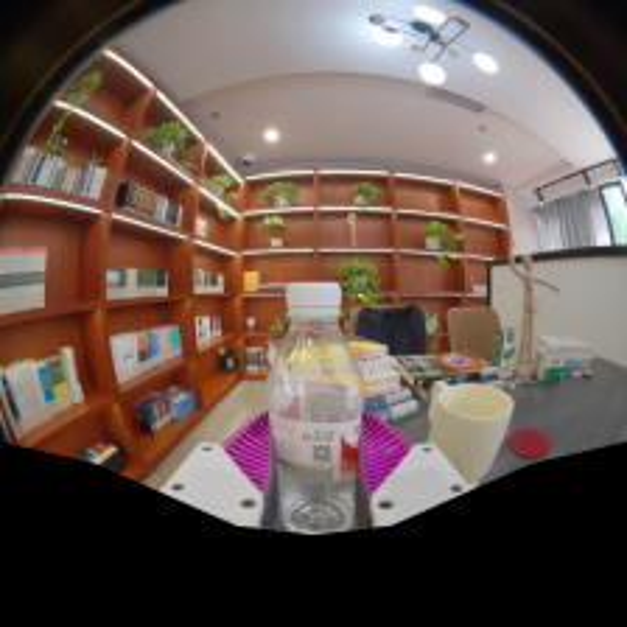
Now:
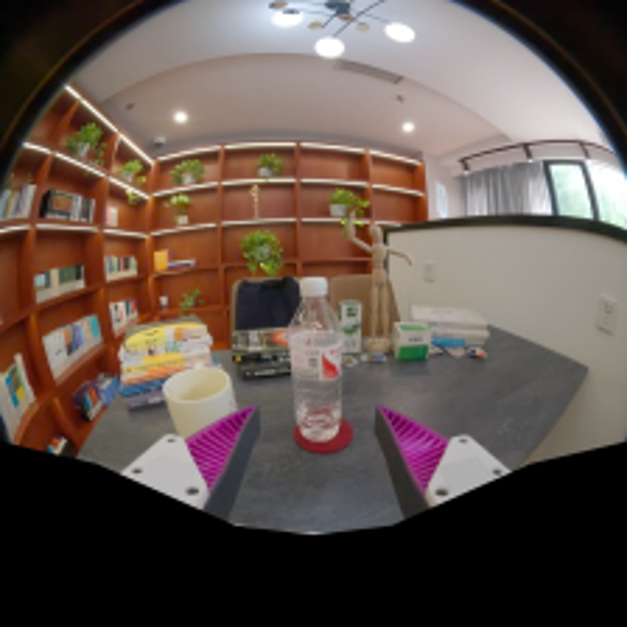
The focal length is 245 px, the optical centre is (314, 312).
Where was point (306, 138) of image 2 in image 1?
[398, 167]
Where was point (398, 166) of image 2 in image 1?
[482, 198]
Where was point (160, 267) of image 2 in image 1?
[250, 288]
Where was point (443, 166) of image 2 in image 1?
[520, 197]
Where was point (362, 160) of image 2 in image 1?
[451, 192]
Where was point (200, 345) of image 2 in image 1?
[383, 367]
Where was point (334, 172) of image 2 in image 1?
[426, 203]
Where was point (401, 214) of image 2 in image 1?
[489, 247]
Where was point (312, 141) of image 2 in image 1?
[403, 171]
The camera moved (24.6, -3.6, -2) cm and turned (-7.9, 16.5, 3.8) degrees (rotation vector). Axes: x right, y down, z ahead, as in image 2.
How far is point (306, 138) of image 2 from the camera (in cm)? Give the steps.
Same point in image 1: (398, 167)
Lens distortion: too large to triangulate
Depth by eye ≈ 216.6 cm
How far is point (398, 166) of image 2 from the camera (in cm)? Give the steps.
Same point in image 1: (482, 198)
Lens distortion: too large to triangulate
Depth by eye ≈ 253.4 cm
